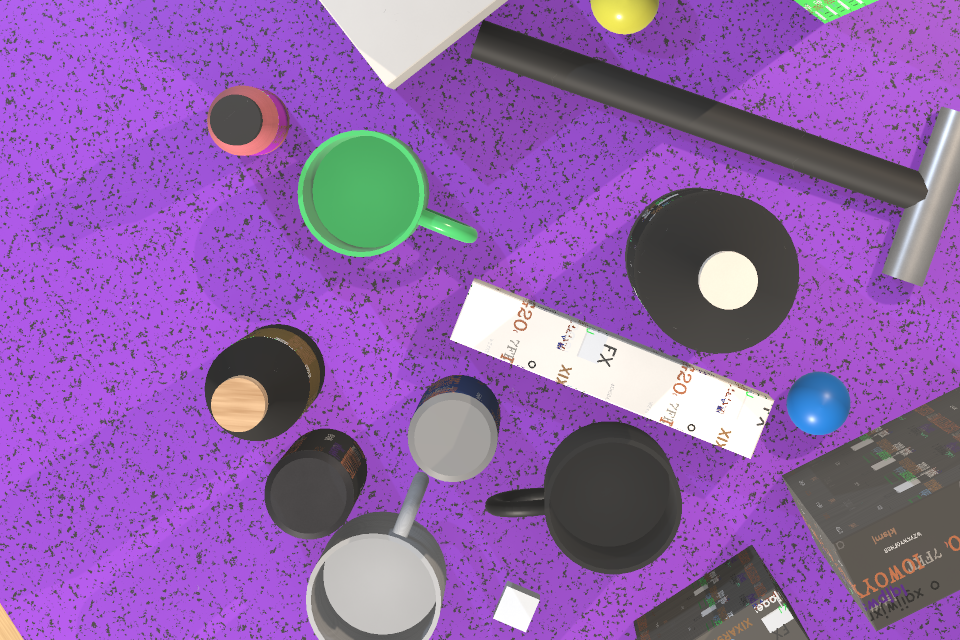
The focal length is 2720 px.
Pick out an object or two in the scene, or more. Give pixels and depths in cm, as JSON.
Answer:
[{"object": "mug", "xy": [379, 577], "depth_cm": 173.3}, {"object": "bottle", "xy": [712, 269], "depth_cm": 140.9}]

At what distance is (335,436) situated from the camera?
1693 mm

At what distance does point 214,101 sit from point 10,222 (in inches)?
7.18

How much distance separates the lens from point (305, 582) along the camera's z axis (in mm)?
1738

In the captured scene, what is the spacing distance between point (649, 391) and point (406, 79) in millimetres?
249

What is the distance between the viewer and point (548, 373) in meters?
1.682

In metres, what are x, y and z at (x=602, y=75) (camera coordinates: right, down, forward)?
(0.076, -0.152, 1.689)

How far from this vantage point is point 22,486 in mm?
1738

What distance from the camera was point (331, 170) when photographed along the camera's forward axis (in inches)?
67.62

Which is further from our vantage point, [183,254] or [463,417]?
[183,254]

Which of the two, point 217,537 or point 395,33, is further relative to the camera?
point 217,537

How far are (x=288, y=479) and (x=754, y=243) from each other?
1.077 feet

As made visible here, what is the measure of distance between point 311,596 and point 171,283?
0.229 meters

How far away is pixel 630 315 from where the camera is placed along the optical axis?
5.654 feet

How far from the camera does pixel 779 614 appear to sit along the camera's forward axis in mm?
1563

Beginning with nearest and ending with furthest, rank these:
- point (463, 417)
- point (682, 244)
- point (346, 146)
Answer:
point (682, 244)
point (463, 417)
point (346, 146)

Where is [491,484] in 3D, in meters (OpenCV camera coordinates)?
(0.007, 0.105, 1.732)

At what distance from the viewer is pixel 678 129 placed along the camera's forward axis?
1701 millimetres
